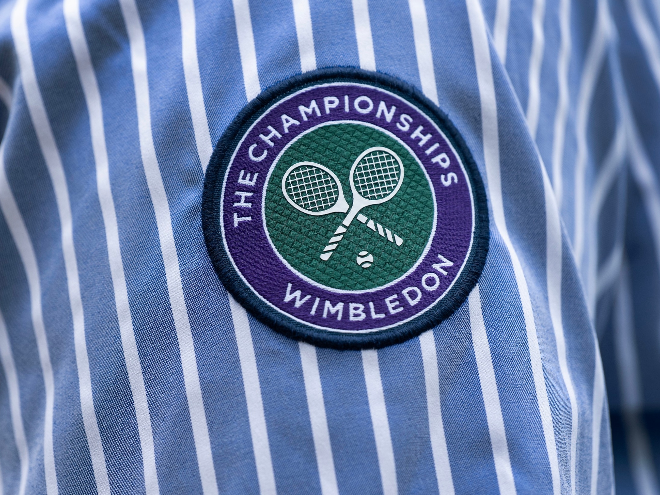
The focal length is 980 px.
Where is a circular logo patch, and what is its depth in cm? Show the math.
Position in the image: (345, 211)
Opposite edges: (228, 129), (467, 293)
Size in the image = √((467 - 228)² + (293 - 129)²) = 290 px
Real size ≈ 7.3 cm
Distance from the camera = focal length × real size / size in the image = 980 × 7.3 / 290 = 24.7 cm
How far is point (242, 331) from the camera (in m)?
0.24
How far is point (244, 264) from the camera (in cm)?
24.3
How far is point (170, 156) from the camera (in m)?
0.25
